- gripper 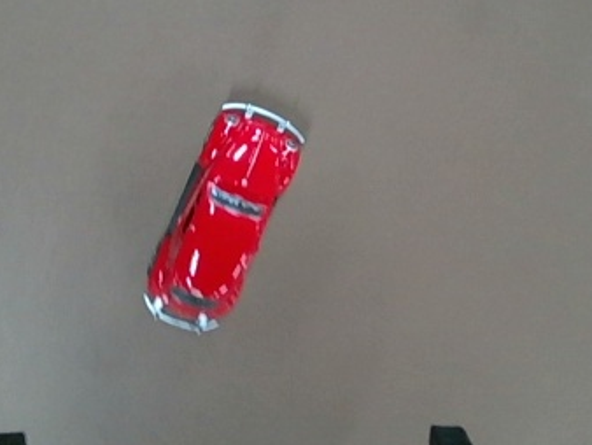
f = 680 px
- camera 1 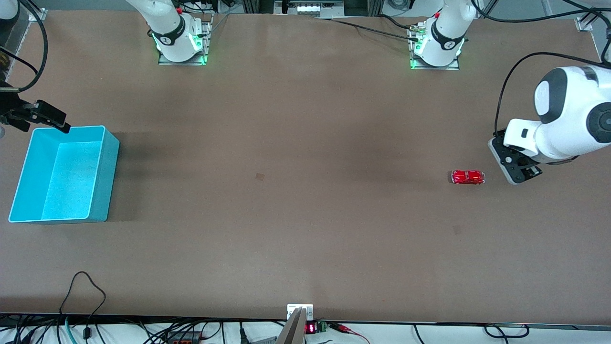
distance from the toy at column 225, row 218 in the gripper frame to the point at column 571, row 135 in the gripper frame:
0.191 m
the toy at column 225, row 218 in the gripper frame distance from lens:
0.318 m
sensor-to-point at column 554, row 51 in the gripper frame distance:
0.347 m
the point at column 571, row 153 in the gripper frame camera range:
0.366 m
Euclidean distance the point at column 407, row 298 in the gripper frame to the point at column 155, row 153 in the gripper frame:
0.157 m
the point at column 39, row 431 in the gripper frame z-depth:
0.364 m
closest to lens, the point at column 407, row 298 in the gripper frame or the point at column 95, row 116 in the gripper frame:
the point at column 95, row 116 in the gripper frame
